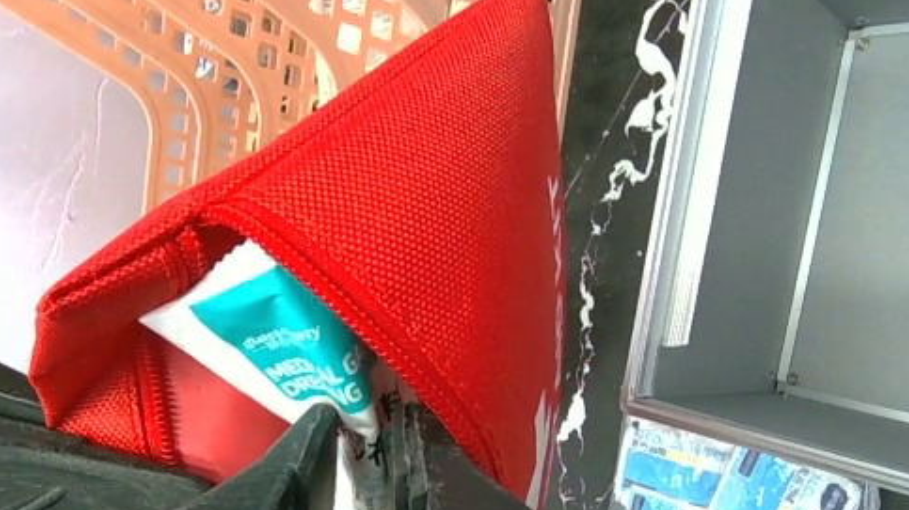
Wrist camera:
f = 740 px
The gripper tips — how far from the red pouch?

44 mm

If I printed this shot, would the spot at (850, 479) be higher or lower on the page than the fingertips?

lower

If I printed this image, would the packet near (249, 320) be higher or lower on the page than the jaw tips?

higher

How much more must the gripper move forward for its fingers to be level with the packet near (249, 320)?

7 mm

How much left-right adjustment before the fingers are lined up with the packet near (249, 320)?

20 mm to the left

